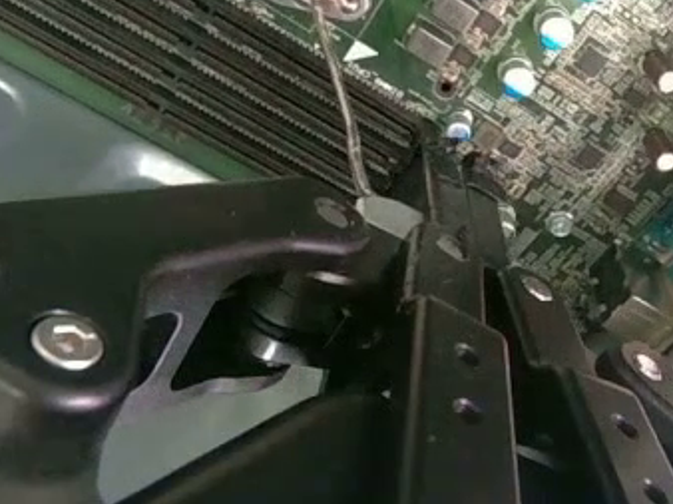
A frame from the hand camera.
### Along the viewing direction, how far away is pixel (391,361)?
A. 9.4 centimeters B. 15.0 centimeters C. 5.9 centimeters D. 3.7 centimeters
A. 9.4 centimeters

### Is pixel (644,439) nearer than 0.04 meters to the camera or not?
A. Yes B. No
B. No

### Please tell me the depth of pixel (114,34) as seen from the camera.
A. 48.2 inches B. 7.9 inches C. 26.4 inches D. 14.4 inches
B. 7.9 inches

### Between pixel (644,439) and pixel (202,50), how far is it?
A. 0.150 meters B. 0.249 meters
A. 0.150 meters

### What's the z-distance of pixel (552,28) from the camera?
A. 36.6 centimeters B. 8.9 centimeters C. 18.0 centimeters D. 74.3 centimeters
C. 18.0 centimeters

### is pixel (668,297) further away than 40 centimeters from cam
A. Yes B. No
B. No

